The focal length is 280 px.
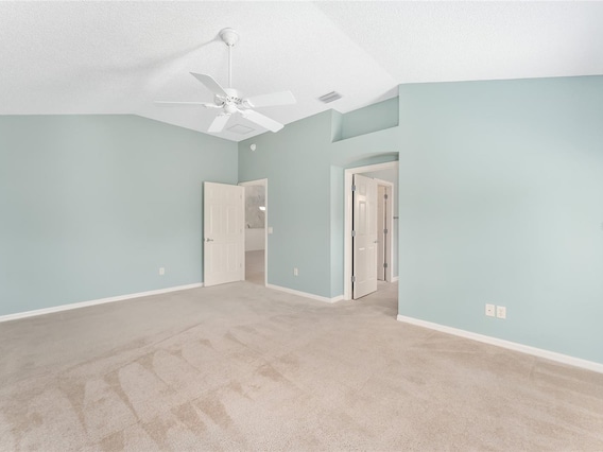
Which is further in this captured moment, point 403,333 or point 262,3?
point 403,333

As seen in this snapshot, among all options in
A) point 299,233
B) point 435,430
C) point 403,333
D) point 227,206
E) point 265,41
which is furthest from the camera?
point 227,206

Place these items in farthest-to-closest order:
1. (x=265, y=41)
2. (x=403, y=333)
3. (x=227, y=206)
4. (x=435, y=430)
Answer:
1. (x=227, y=206)
2. (x=403, y=333)
3. (x=265, y=41)
4. (x=435, y=430)

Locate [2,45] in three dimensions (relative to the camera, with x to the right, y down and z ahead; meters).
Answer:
(-2.37, -1.43, 2.17)

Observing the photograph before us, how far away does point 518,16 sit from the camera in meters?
1.91

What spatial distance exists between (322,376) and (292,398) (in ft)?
1.19

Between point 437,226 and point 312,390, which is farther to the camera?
point 437,226

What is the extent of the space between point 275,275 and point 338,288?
4.11ft

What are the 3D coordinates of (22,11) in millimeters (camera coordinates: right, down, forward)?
(-1904, -1470, 1875)

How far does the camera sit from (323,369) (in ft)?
7.63

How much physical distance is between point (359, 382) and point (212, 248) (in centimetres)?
389

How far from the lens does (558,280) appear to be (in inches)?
98.6

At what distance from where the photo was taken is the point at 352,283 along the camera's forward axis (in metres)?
4.40

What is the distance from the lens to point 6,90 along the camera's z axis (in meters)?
2.87

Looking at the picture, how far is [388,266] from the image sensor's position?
562 centimetres

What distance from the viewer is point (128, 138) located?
437 centimetres

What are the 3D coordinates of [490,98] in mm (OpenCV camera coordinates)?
(1906, -1288, 2797)

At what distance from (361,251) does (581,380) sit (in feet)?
9.13

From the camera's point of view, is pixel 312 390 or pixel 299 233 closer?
pixel 312 390

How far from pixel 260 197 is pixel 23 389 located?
9.26 m

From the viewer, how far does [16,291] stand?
3521 millimetres

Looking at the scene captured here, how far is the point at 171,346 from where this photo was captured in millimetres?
2727

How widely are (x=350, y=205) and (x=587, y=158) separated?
104 inches
